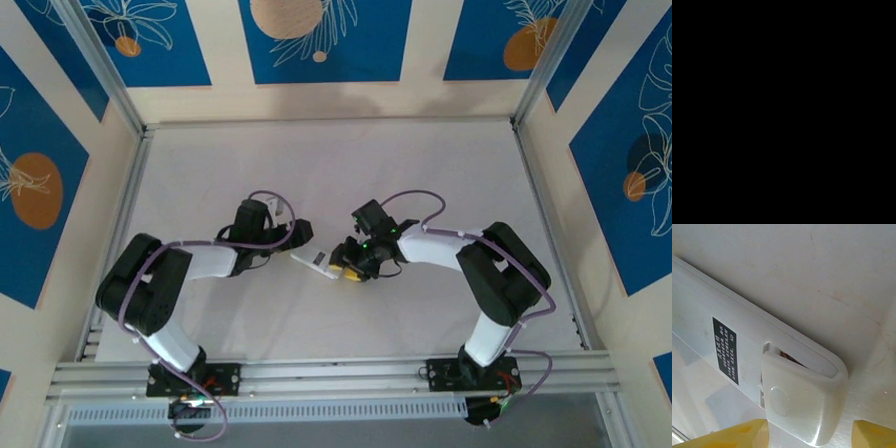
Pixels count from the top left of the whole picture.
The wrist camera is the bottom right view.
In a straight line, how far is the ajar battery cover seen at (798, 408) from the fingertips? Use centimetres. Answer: 1.2
